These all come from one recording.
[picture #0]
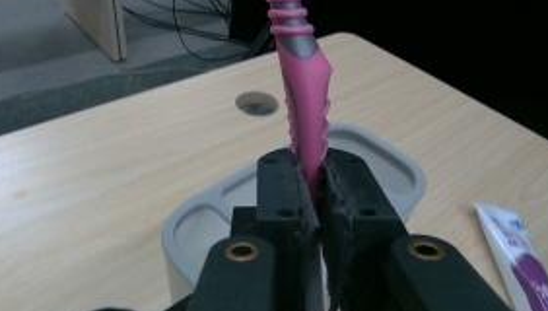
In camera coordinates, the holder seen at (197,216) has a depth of 215 millimeters.
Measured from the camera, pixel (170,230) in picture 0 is 201 millimeters away.
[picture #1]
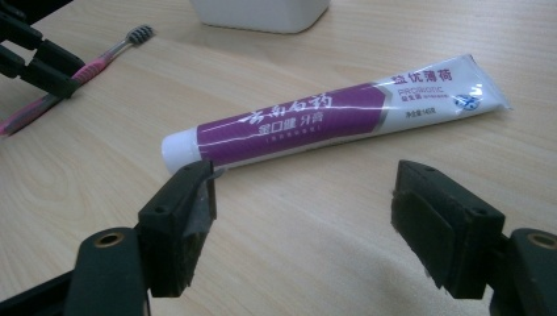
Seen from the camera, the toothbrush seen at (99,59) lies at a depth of 308 millimeters.
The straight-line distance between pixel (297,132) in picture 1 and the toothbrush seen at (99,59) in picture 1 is 268 millimeters.
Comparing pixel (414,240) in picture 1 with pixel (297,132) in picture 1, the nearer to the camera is pixel (414,240) in picture 1.
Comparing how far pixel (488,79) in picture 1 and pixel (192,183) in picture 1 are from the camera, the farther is pixel (488,79) in picture 1.
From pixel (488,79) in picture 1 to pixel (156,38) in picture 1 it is 321 millimeters.
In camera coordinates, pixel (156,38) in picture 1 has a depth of 327 millimeters.
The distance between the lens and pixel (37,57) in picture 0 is 1775 millimeters.
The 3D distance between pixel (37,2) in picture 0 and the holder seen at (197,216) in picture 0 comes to 2407 millimeters.
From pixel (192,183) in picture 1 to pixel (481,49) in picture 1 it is 220 millimeters.
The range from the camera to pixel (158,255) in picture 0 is 320 millimeters.
